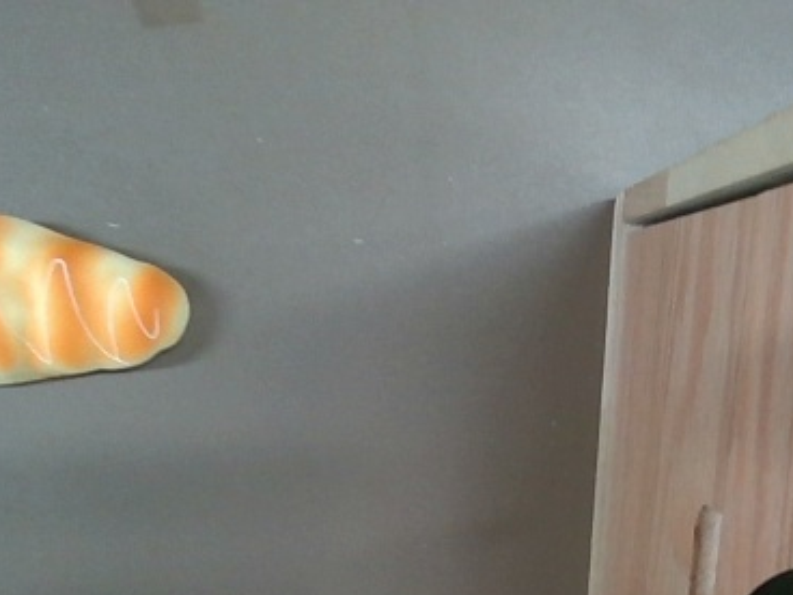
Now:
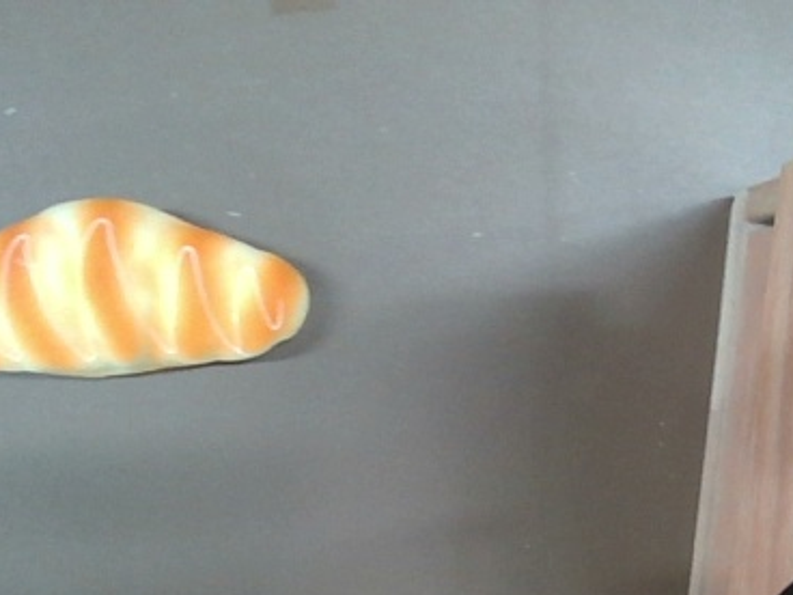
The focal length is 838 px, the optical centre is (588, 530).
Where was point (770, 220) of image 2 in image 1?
[648, 222]
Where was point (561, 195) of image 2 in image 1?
[441, 200]
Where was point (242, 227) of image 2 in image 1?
[121, 238]
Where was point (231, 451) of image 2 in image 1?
[122, 457]
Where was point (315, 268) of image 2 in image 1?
[197, 277]
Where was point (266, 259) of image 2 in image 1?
[140, 270]
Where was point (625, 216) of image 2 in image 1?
[507, 220]
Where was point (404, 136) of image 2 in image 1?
[280, 146]
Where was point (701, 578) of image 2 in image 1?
[598, 575]
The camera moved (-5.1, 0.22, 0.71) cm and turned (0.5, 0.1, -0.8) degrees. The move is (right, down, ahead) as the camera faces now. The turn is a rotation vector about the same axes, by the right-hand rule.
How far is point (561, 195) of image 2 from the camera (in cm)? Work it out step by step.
Match in image 1: (441, 200)
Lens distortion: small
Corrected for the turn = (441, 200) rotated by (-0.5, -0.1, 0.8) degrees = (445, 206)
Shift in x = 445 - 561 = -116 px
Pixels from centre = 445 - 588 = -143 px
Depth = (focal length * move right - pixels from centre * move ahead) / shift = (838 * (-5.1) - (-143) * 0.71) / (-116) = (-4273.8 - (-101.53)) / (-116) = -4172.27 / (-116) = 36.0 cm
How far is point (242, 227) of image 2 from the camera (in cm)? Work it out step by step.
Match in image 1: (121, 238)
Lens distortion: small
Corrected for the turn = (121, 238) rotated by (-0.5, -0.1, 0.8) degrees = (125, 239)
Shift in x = 125 - 242 = -117 px
Pixels from centre = 125 - 588 = -463 px
Depth = (focal length * move right - pixels from centre * move ahead) / shift = (838 * (-5.1) - (-463) * 0.71) / (-117) = (-4273.8 - (-328.73)) / (-117) = -3945.07 / (-117) = 33.7 cm
